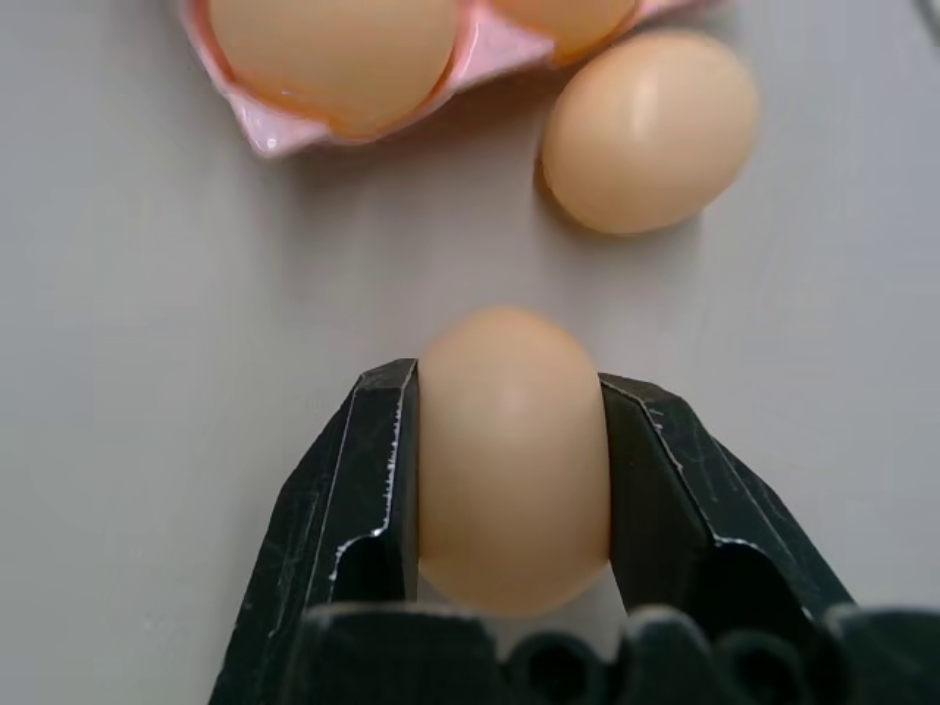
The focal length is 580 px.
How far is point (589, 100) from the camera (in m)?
0.110
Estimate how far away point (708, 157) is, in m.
0.115
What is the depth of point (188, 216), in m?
0.113
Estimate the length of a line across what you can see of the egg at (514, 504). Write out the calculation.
Actual size ~ 4.8 cm
Edges: (514, 309), (514, 616)
Size in pixels = 616 - 309 = 307 px
